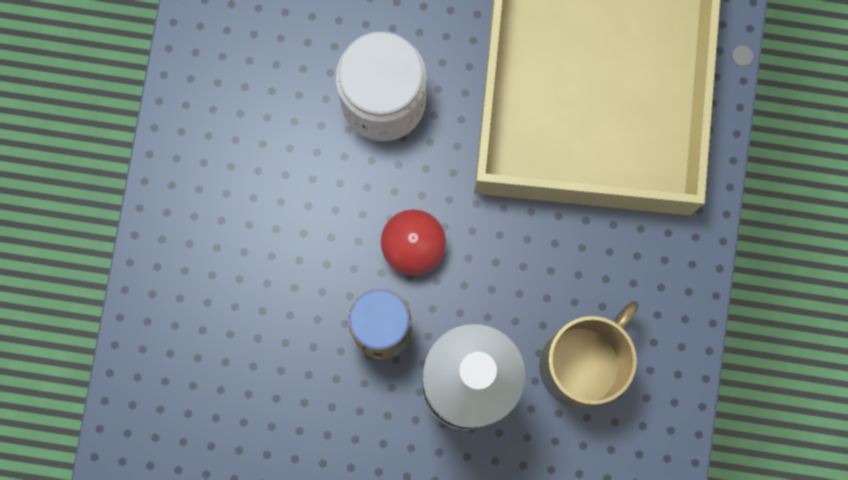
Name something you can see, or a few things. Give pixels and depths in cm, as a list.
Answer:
- coin [742,55]: 156.5 cm
- bottle [472,377]: 120.8 cm

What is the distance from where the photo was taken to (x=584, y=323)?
145.6cm

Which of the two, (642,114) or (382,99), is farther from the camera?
(642,114)

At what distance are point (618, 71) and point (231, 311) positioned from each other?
0.474 meters

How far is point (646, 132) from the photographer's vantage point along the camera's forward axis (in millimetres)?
1552

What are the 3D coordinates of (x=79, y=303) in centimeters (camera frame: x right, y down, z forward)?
(-56.7, 10.5, 245.2)

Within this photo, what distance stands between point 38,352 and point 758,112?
4.132 feet

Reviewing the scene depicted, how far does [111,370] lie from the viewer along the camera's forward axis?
1518 millimetres

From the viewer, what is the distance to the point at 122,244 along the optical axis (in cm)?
153.5

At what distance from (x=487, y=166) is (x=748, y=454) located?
1.079 meters

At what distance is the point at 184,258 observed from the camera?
1.534m

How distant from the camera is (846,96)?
2.507 m

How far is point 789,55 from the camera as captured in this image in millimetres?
2516

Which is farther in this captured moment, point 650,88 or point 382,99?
point 650,88

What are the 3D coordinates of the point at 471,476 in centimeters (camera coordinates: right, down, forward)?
(4.8, 23.9, 150.5)

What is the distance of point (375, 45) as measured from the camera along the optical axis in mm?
1443

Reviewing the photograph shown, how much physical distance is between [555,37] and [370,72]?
0.766 feet

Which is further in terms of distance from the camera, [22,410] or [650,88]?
[22,410]
